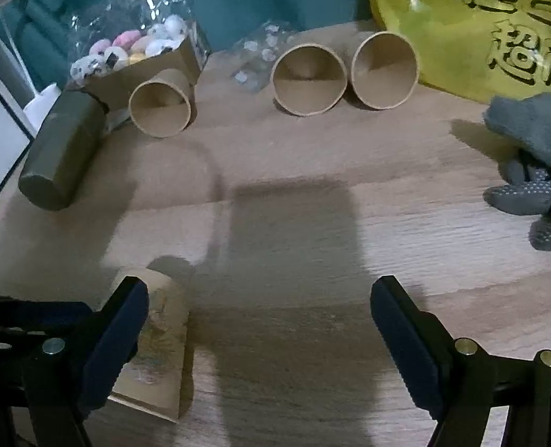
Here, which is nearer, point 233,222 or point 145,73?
point 233,222

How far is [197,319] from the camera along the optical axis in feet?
0.680

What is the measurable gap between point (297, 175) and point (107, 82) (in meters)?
0.352

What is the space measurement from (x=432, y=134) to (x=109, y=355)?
268 millimetres

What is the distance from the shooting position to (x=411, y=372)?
8.1cm

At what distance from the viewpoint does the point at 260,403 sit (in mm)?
164

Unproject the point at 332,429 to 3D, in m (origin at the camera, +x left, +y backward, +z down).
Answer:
(-0.031, -0.145, 0.109)

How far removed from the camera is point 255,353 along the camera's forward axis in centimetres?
18.3

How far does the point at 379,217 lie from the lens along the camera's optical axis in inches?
8.47

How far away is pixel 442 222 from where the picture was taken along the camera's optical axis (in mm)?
197

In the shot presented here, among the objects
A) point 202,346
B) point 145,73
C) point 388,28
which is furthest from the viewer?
point 145,73

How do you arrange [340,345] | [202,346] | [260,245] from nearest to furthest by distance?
[340,345]
[202,346]
[260,245]

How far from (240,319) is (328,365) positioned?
0.063 meters

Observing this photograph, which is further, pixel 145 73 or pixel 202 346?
pixel 145 73

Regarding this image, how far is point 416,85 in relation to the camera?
288 mm

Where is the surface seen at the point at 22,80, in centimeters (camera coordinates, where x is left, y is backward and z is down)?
(57.3, -51.9, -30.8)

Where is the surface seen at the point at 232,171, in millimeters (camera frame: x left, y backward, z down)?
(38, -287, -46)

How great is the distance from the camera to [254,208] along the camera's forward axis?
0.831ft

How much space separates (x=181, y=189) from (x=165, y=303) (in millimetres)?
137

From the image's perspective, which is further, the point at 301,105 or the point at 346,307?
the point at 301,105

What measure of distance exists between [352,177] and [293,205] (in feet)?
0.165

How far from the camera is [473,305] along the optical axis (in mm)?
159

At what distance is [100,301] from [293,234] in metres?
0.166
